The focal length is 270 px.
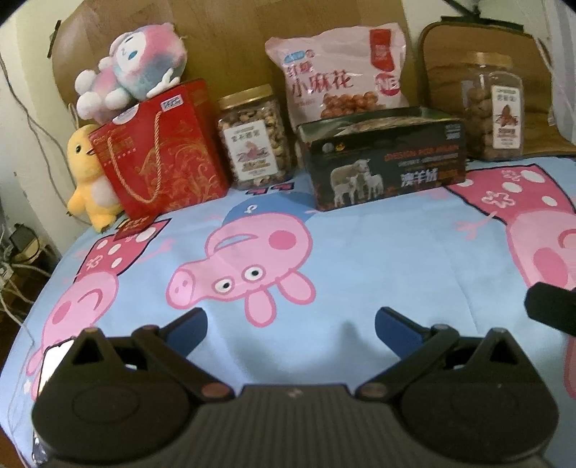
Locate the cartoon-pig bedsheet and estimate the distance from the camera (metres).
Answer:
(360, 252), 0.235 metres

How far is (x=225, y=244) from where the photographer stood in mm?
295

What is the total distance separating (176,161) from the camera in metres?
0.37

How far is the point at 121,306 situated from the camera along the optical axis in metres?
0.25

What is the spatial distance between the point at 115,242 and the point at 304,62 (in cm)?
42.9

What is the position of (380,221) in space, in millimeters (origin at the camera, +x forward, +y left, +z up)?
(262, -86, 27)

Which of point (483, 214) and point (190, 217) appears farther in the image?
point (190, 217)

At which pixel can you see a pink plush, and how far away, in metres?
(133, 67), 0.280 metres

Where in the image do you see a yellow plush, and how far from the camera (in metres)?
(90,176), 0.379 metres

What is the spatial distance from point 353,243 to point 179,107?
11.90 inches

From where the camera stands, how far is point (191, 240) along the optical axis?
0.32 metres

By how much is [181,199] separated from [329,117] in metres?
0.27

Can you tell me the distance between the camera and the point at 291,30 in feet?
1.13

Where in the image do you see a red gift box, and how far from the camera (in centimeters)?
(162, 150), 35.5 centimeters

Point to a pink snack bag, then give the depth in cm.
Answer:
(341,72), 34.0 cm

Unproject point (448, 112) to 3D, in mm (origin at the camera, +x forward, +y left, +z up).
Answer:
(396, -288, 253)

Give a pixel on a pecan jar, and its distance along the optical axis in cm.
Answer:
(493, 108), 26.1 cm

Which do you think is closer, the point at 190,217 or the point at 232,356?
the point at 232,356

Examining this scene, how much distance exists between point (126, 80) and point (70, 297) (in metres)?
0.34

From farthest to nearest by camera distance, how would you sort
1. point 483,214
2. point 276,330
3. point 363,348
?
point 483,214, point 276,330, point 363,348

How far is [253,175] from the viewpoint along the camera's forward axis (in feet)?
1.30

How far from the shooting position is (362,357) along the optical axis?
15.9 cm

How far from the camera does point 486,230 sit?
210 millimetres
